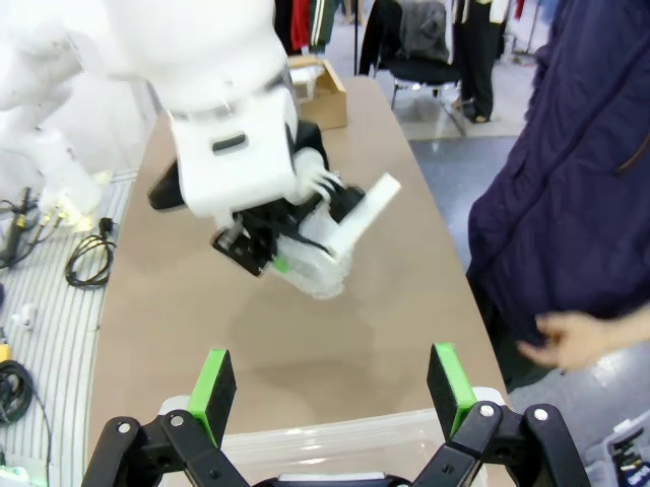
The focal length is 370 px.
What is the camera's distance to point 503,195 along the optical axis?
0.58 metres

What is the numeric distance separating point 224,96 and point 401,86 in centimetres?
202.9

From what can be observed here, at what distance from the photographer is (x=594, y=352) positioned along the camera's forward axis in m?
0.39

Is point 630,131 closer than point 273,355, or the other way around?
point 630,131

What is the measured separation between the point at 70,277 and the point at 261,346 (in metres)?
0.57

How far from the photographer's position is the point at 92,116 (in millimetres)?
1666

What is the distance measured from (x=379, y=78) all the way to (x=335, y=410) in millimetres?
2728

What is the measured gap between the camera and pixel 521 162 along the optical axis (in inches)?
20.76

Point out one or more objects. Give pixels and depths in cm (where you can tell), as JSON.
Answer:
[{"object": "cardboard box", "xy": [320, 91]}, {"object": "wrapped clock", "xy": [322, 271], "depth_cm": 34.4}]

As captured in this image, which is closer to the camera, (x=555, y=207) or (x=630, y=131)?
(x=630, y=131)

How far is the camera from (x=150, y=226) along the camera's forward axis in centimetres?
64.7

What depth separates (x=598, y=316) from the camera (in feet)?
1.45

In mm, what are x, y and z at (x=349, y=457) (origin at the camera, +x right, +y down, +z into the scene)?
(29, 251, 400)

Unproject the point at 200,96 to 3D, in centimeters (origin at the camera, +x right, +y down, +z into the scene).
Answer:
(-7.0, -8.7, 18.8)

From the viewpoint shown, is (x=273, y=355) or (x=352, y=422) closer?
(x=352, y=422)

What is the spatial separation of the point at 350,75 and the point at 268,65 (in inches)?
108.70

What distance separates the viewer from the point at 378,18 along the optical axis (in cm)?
204.9

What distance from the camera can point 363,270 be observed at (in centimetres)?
56.6
